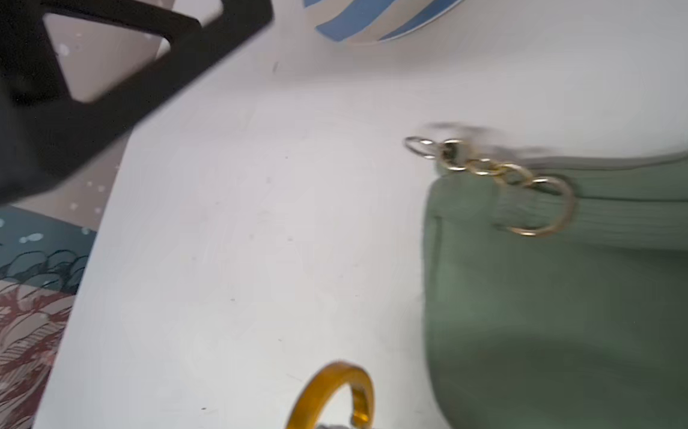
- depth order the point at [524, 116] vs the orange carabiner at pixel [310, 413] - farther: The point at [524, 116].
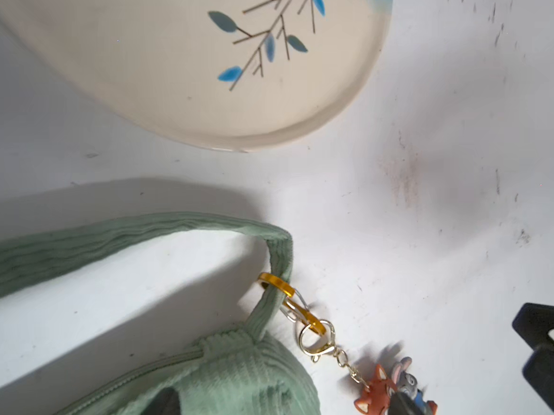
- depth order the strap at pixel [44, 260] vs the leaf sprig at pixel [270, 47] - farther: The leaf sprig.
